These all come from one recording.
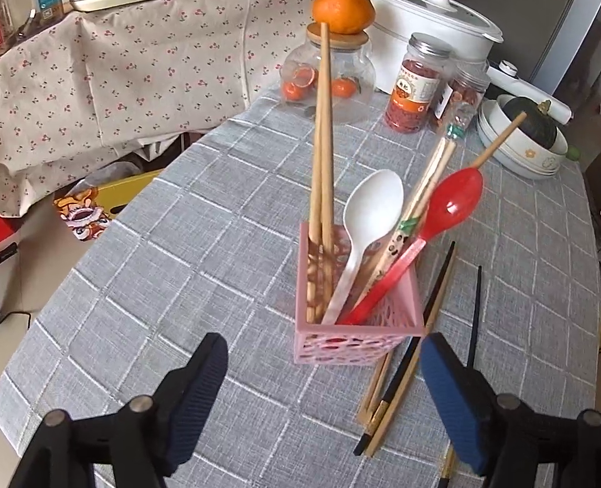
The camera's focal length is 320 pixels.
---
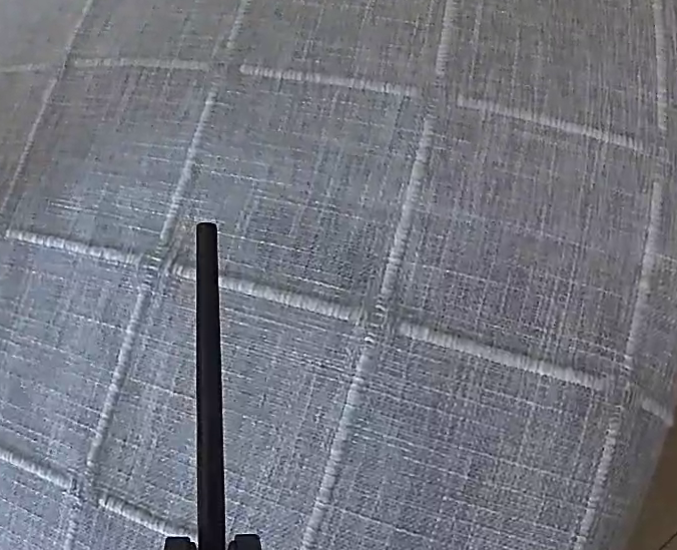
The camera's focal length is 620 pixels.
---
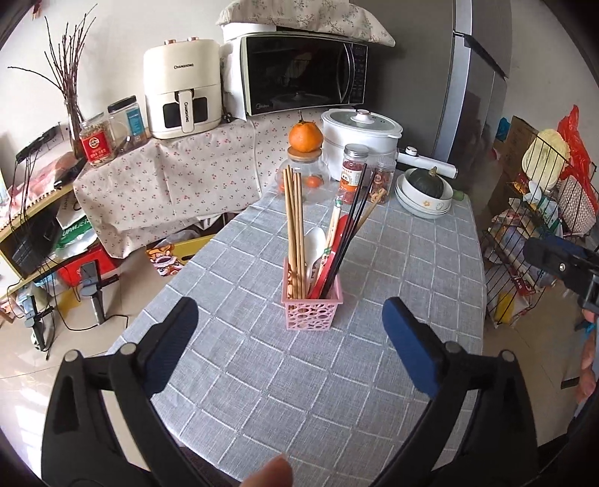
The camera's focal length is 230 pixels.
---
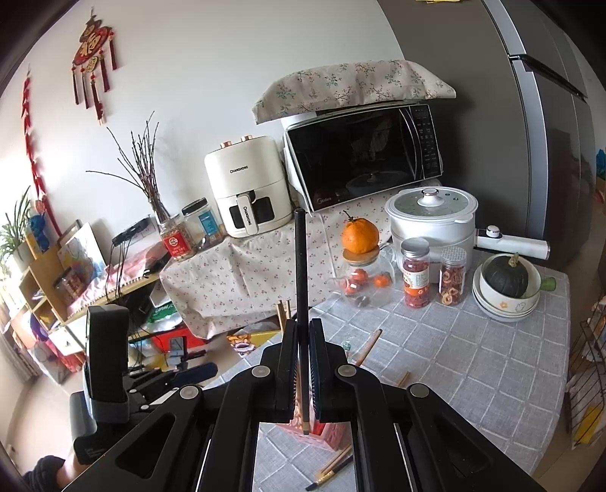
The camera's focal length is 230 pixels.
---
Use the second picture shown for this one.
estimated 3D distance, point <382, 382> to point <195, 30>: 138 millimeters
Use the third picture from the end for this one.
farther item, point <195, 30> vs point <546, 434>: point <195, 30>
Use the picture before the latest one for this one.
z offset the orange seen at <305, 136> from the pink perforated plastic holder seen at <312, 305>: 187 millimeters
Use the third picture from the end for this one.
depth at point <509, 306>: 160 millimeters
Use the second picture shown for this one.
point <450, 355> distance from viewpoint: 159 millimeters
